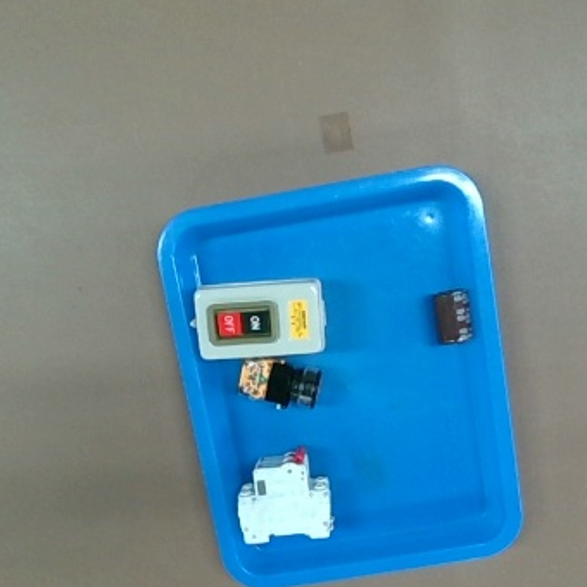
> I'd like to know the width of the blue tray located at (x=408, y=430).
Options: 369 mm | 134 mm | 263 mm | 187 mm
263 mm
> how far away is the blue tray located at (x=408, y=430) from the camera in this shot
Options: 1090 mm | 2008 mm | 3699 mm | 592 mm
592 mm
